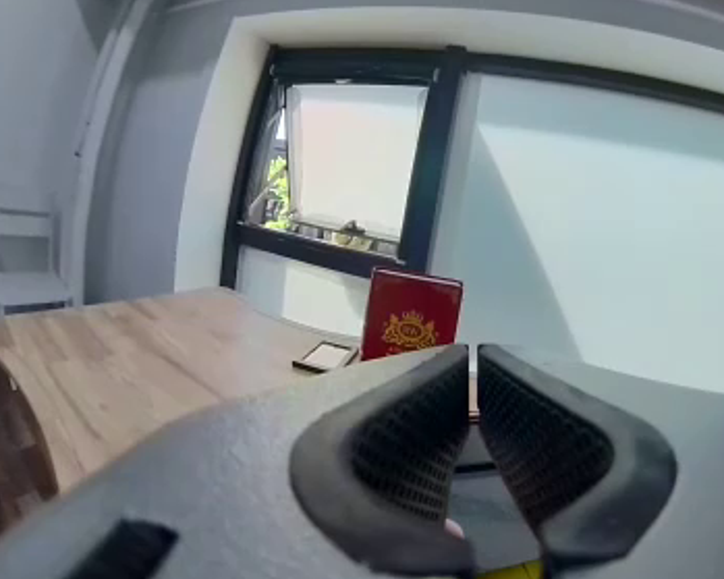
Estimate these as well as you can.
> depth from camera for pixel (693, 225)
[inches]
approx. 27.9 in
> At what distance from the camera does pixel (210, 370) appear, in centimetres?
approx. 70.2 cm
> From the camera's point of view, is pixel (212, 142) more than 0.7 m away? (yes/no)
yes
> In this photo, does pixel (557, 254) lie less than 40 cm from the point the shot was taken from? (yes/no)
no
